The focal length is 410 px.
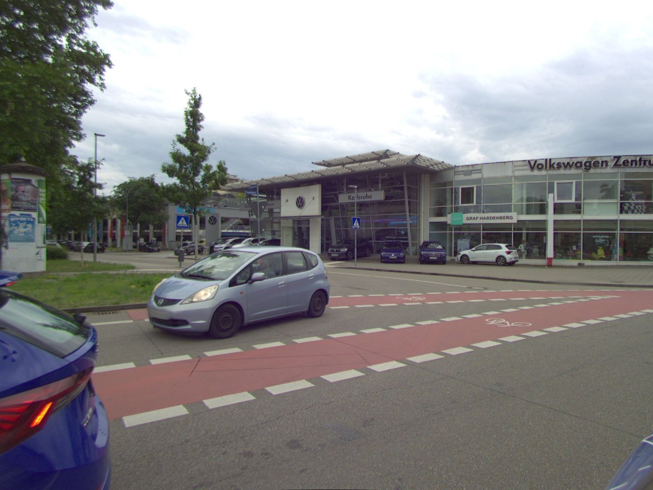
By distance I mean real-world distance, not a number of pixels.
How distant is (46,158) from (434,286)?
28.3 m

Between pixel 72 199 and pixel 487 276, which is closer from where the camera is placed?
pixel 487 276

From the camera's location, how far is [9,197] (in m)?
15.1

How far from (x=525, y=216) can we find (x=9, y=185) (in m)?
29.5

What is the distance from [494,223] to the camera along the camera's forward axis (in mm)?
31127

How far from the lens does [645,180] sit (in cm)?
2987

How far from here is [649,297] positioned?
1195cm

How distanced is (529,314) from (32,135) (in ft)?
71.8

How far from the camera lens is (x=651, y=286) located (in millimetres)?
16057

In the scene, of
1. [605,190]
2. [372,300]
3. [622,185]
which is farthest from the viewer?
[622,185]

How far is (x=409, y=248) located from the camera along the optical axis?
33.4 metres

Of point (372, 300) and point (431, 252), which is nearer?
point (372, 300)

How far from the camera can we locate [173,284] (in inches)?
279

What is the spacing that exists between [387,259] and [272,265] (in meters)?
20.2

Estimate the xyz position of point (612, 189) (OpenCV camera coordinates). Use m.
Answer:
(20.54, -3.83, 28.90)

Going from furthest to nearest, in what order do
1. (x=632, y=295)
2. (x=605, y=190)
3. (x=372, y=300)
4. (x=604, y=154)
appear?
(x=605, y=190), (x=604, y=154), (x=632, y=295), (x=372, y=300)

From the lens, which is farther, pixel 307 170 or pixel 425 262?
pixel 307 170

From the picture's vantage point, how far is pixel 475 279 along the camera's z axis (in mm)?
18430

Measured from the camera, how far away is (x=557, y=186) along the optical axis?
3238cm

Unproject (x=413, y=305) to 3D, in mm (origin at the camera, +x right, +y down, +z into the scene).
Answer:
(2226, 1485, 10405)

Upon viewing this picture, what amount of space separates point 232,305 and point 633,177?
1192 inches

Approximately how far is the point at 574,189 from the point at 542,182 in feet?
13.3

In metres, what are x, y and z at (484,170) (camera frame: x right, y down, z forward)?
(11.90, -5.42, 30.32)
